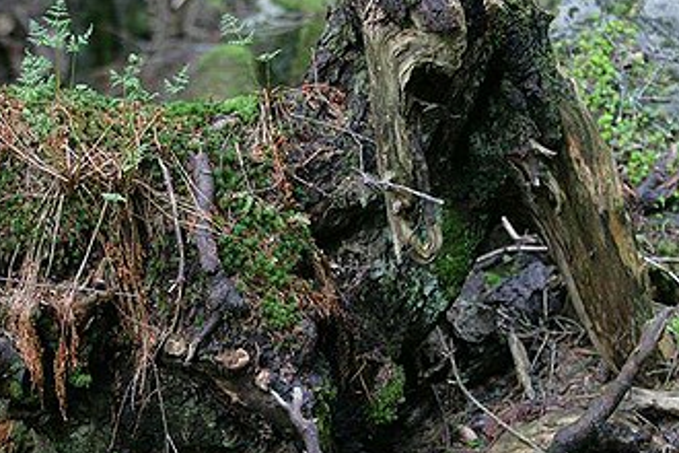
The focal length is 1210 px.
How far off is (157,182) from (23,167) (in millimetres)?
526

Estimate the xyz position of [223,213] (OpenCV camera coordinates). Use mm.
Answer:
(-460, -53, 4800)

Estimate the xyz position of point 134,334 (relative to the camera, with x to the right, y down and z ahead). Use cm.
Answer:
(-79, 42, 465)

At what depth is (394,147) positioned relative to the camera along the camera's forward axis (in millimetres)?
4673

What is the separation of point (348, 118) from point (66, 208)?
119 cm

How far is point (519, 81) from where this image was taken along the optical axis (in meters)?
5.12

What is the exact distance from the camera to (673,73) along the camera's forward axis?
24.1 ft

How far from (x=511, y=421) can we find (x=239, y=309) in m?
1.55

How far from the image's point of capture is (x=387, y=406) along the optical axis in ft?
16.8

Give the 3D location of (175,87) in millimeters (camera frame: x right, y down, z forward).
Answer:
(-662, -562, 4921)

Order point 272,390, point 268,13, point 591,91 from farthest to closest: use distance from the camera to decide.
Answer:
point 268,13
point 591,91
point 272,390

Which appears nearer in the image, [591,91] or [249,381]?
[249,381]

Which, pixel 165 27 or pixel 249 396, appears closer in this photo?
pixel 249 396

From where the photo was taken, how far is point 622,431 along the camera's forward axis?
5065 mm

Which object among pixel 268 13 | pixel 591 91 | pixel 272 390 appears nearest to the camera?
pixel 272 390

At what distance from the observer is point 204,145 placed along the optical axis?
16.1 feet

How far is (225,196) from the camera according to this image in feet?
15.9

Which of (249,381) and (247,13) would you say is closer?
(249,381)

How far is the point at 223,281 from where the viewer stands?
464 centimetres

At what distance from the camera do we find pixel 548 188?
5.26 m

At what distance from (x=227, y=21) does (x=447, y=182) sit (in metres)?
1.14

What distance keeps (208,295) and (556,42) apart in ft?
12.5

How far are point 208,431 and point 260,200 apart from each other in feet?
3.05
